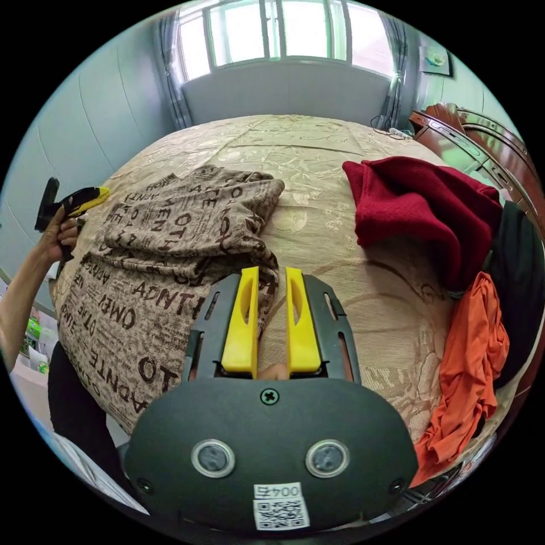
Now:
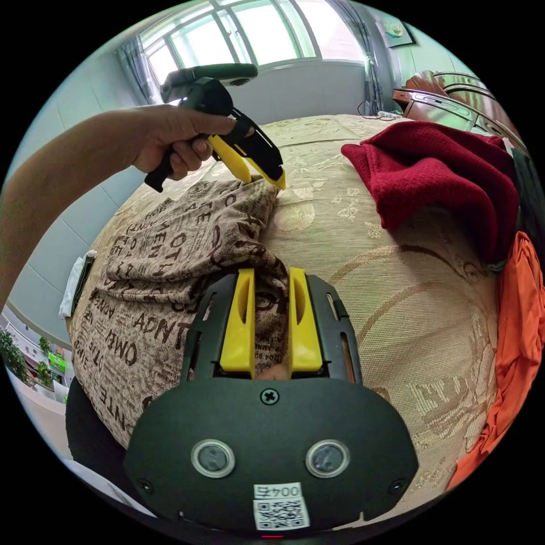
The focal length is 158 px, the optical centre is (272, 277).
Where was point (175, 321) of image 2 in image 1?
[177, 292]
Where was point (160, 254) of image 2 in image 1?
[165, 229]
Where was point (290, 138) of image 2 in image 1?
[299, 137]
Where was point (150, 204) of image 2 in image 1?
[151, 174]
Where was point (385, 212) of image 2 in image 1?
[362, 233]
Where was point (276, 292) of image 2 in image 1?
[268, 278]
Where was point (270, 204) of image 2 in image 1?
[272, 205]
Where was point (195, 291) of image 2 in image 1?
[199, 268]
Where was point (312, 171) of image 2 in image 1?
[312, 179]
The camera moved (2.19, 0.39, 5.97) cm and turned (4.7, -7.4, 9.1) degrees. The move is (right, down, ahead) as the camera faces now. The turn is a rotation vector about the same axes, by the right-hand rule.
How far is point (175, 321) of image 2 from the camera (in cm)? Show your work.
In image 1: (177, 292)
Lens distortion: too large to triangulate
Estimated depth ≈ 21.6 cm
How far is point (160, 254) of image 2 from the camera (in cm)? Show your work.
In image 1: (165, 229)
Lens distortion: too large to triangulate
Estimated depth ≈ 31.0 cm
